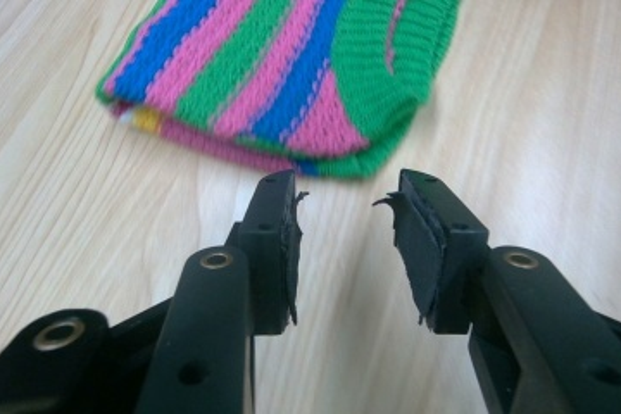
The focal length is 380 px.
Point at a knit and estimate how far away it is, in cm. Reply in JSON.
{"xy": [285, 71], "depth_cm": 16.2}
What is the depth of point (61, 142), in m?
0.182
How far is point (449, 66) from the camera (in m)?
0.166
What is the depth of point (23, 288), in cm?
15.7
